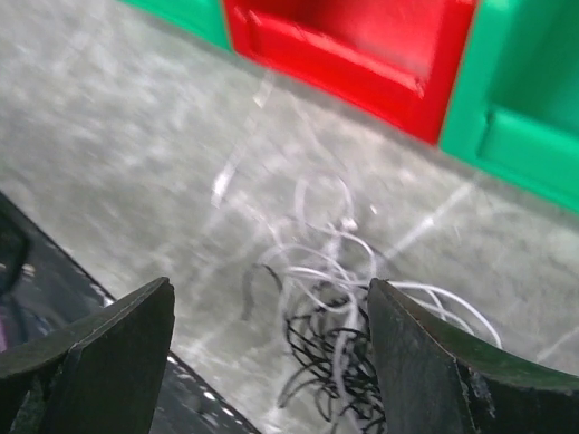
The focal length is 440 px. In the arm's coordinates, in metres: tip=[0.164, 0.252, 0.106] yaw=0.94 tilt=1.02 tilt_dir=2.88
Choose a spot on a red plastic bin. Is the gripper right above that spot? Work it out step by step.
Red plastic bin: pixel (375, 36)
Where the gripper would land: (369, 277)
Gap right in the image ≈ 0.008 m
Gap up in the image ≈ 0.123 m
Image right, in the arm's axes = (cos(yaw), sin(yaw)) = (cos(0.94), sin(0.94)) = (0.590, 0.808)
Image up, in the arm's axes = (-sin(yaw), cos(yaw)) = (-0.808, 0.590)
Move = gap right * image right + gap up * image up = 0.008 * (0.590, 0.808) + 0.123 * (-0.808, 0.590) = (-0.095, 0.079) m
Target = tip + move = (0.164, 0.252) + (-0.095, 0.079) = (0.069, 0.331) m
Length of the move = sqrt((-0.095)^2 + 0.079^2) = 0.124 m
Lined up (within 0.02 m)? 0.124 >= 0.02, so no
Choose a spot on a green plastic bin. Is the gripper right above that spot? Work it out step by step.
Green plastic bin: pixel (557, 52)
Where the gripper would land: (369, 277)
Gap right in the image ≈ 0.086 m
Gap up in the image ≈ 0.098 m
Image right, in the arm's axes = (cos(yaw), sin(yaw)) = (cos(0.94), sin(0.94)) = (0.590, 0.808)
Image up, in the arm's axes = (-sin(yaw), cos(yaw)) = (-0.808, 0.590)
Move = gap right * image right + gap up * image up = 0.086 * (0.590, 0.808) + 0.098 * (-0.808, 0.590) = (-0.028, 0.127) m
Target = tip + move = (0.164, 0.252) + (-0.028, 0.127) = (0.136, 0.379) m
Length of the move = sqrt((-0.028)^2 + 0.127^2) = 0.130 m
Lined up (within 0.02 m)? 0.130 >= 0.02, so no
